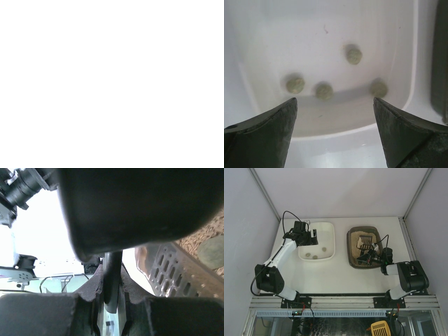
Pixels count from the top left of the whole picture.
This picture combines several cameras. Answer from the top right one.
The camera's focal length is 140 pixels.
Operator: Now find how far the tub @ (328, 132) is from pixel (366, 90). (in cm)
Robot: About 13.0 cm, straight-line.
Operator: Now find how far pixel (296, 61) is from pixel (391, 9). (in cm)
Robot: About 21.5 cm, straight-line.
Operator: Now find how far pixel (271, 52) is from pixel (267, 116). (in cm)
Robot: About 20.1 cm, straight-line.
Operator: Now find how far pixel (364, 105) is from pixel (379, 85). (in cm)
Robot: About 5.6 cm, straight-line.
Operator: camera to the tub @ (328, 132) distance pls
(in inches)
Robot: Depth: 9.4 in.
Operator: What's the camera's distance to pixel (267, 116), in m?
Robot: Close to 0.095 m.
